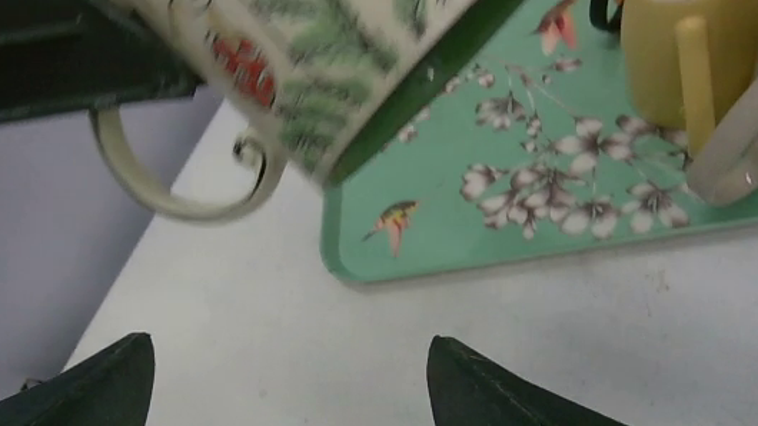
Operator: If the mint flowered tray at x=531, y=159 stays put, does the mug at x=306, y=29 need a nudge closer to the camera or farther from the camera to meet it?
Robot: Farther
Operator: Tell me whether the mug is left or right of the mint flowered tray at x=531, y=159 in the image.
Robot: Left
